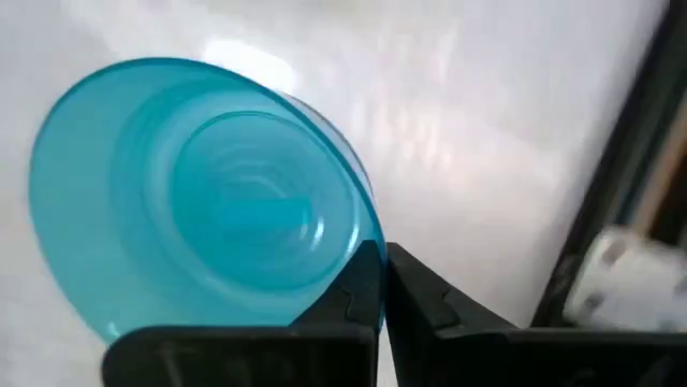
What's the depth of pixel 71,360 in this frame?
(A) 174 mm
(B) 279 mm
A
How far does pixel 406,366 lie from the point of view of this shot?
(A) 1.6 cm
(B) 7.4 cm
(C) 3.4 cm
B
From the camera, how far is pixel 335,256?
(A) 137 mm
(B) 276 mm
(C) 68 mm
A
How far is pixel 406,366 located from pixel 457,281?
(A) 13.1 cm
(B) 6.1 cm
A
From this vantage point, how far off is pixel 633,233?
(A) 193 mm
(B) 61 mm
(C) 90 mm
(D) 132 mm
A
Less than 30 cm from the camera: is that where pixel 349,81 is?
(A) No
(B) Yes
B
